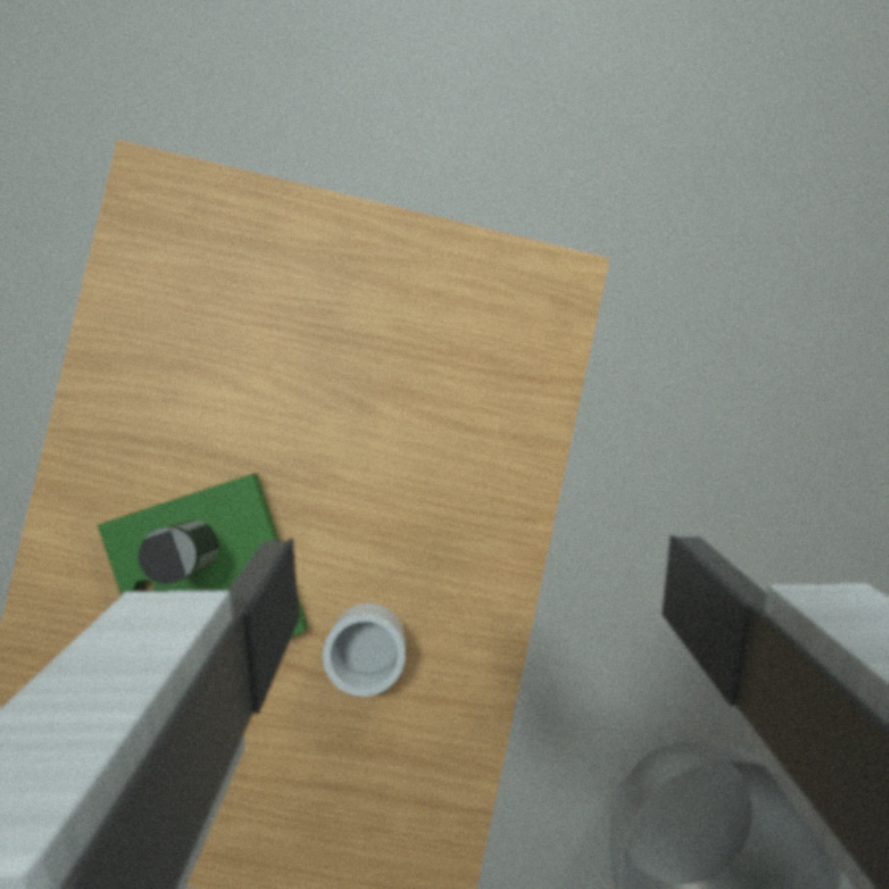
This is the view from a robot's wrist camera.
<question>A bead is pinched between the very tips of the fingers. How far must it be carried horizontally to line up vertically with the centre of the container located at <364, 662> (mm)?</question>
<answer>90</answer>
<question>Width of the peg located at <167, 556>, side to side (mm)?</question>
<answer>27</answer>
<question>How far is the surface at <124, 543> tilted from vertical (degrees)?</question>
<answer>90</answer>
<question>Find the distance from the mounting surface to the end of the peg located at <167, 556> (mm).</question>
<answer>32</answer>
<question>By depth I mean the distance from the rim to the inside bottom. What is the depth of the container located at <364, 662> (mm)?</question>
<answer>21</answer>
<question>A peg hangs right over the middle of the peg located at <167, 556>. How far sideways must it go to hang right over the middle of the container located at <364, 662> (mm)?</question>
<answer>109</answer>
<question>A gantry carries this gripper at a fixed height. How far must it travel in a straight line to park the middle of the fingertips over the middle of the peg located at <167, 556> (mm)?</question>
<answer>135</answer>
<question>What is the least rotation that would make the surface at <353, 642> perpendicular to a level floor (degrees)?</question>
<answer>90</answer>
